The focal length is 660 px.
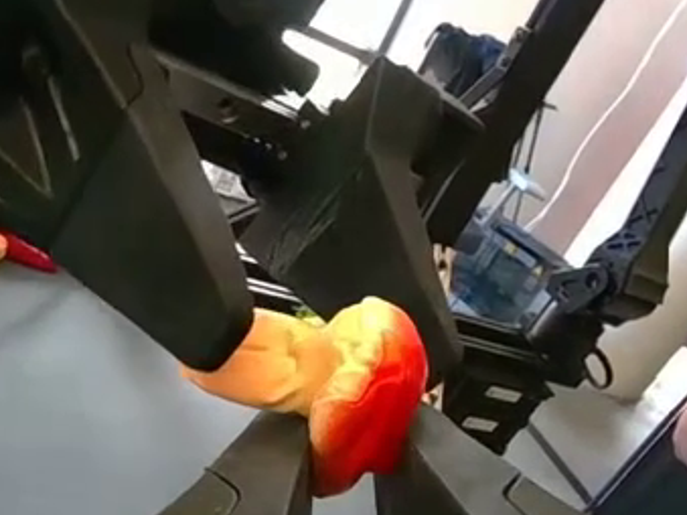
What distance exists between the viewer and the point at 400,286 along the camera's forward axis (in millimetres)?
128

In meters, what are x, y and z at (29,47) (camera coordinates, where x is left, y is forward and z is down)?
(0.052, 0.107, -0.035)

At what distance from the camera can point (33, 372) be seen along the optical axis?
0.368 meters

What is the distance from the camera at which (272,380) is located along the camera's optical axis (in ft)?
0.294

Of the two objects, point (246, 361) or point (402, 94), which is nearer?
point (246, 361)

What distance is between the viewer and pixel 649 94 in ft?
9.501

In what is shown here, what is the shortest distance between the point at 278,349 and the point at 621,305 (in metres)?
0.662

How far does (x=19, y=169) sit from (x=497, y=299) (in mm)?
728

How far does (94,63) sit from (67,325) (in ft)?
1.196

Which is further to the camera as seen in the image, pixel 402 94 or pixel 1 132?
pixel 402 94

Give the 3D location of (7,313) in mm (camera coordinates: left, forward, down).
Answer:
(216, 402, 36)

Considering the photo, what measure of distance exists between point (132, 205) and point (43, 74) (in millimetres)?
35

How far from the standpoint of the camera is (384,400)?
0.285 feet

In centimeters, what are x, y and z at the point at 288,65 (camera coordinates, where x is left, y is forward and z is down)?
(1.4, 16.2, -4.7)

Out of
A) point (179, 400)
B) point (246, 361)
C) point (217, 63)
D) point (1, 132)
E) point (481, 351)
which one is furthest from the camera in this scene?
point (481, 351)

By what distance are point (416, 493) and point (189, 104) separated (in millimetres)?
102

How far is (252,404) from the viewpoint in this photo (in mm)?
91

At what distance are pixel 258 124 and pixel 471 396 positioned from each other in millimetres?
584

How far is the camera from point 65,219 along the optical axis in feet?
0.326

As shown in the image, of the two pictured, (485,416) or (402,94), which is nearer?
(402,94)

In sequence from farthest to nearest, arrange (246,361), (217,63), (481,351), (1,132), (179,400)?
(481,351) > (179,400) > (217,63) > (1,132) > (246,361)

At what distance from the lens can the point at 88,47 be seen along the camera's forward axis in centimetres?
9.5

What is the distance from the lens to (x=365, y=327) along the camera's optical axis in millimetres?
94
